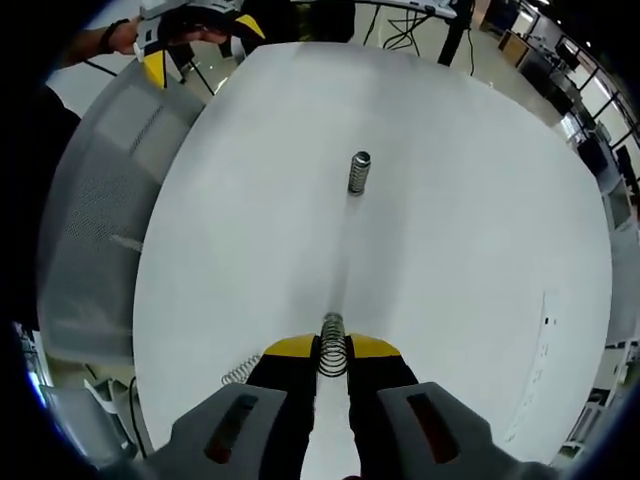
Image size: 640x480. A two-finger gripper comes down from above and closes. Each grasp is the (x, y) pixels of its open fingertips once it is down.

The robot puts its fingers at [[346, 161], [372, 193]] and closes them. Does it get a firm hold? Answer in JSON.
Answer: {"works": true}

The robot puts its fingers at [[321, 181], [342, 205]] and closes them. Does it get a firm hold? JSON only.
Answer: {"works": false, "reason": "misses"}

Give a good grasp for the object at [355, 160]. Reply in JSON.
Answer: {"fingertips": [[337, 171], [378, 181]]}

